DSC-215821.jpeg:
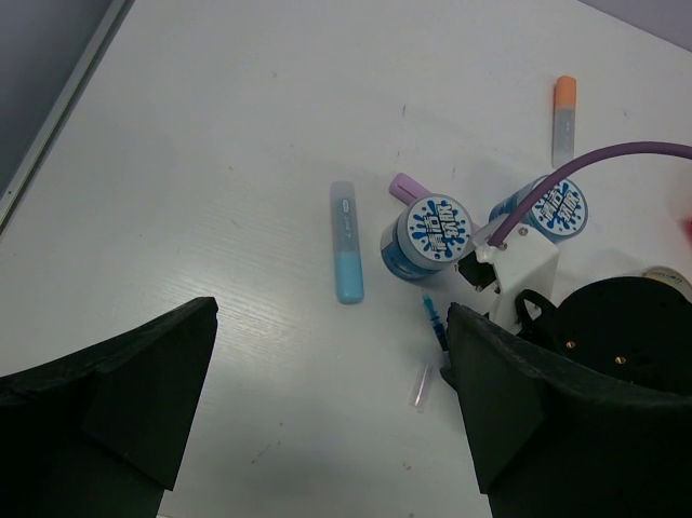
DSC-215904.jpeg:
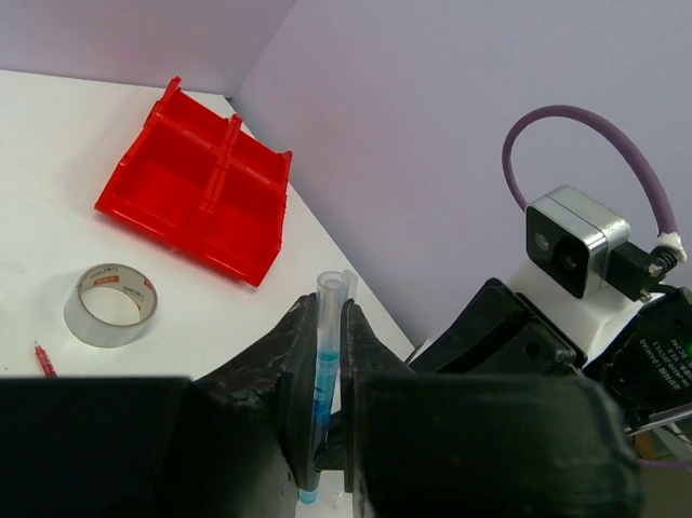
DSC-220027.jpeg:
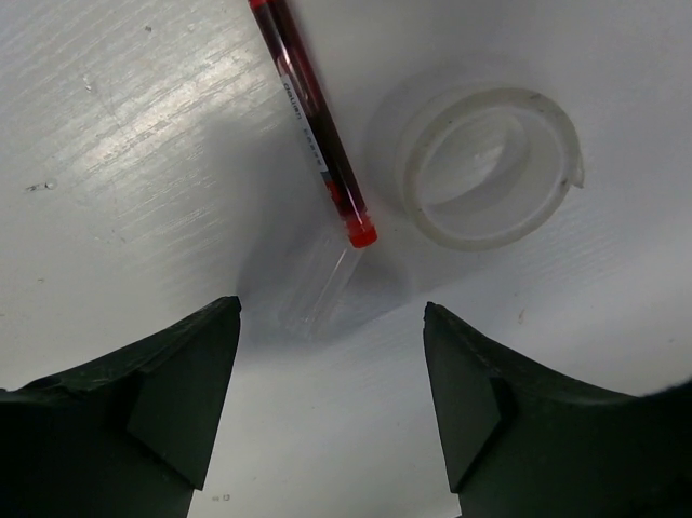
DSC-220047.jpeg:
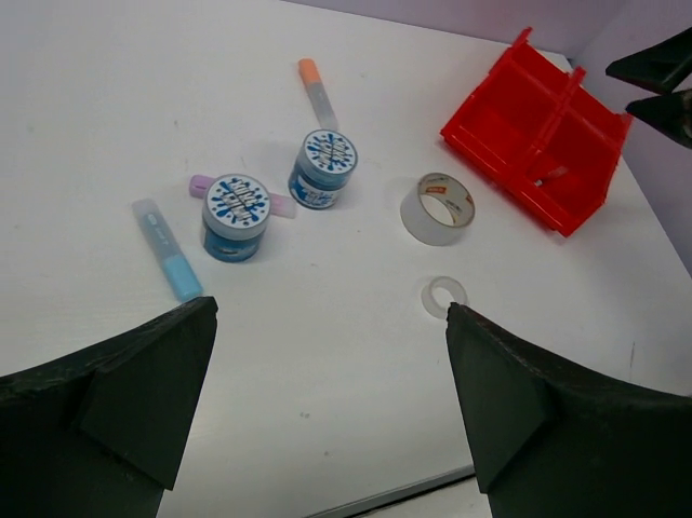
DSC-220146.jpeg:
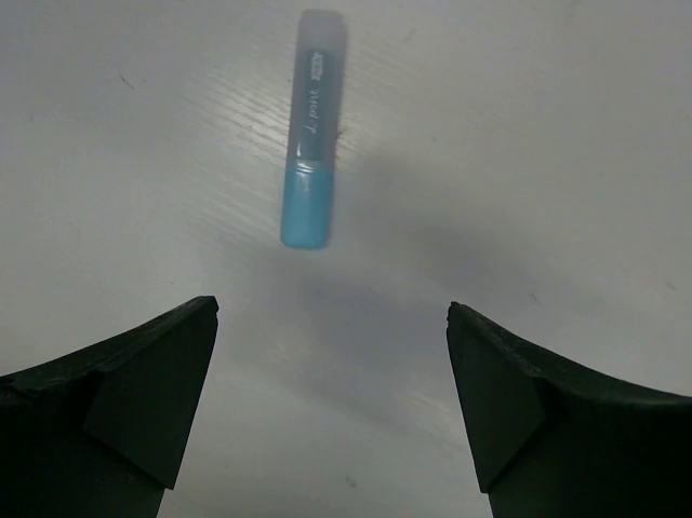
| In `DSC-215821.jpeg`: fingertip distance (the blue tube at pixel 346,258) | 24.4 centimetres |
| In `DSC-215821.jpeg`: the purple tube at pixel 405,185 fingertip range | 29.8 centimetres |
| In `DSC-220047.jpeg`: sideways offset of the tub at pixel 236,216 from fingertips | left 9.7 centimetres |
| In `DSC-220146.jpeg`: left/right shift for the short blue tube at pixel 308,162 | left 1.4 centimetres |
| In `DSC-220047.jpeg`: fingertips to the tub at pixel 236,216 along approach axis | 19.9 centimetres |
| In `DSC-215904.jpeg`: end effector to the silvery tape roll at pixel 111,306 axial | 19.0 centimetres |
